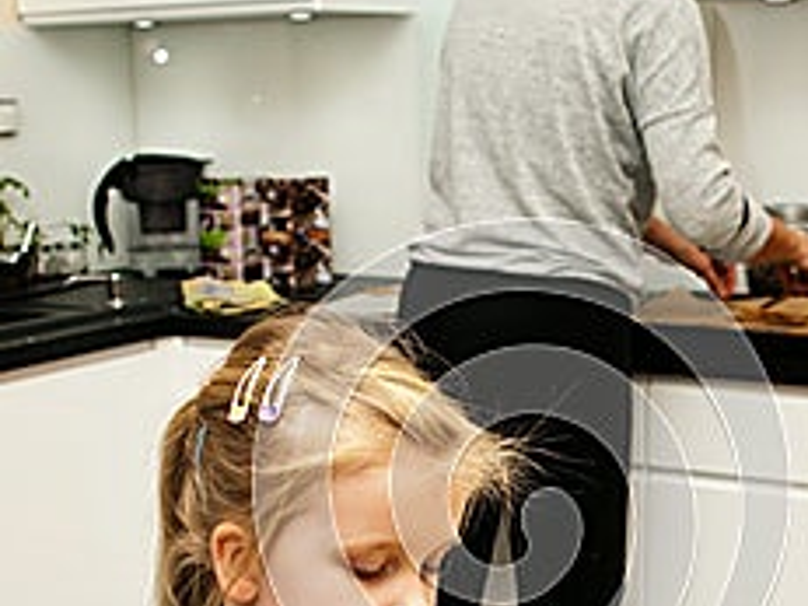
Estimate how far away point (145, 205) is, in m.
3.07
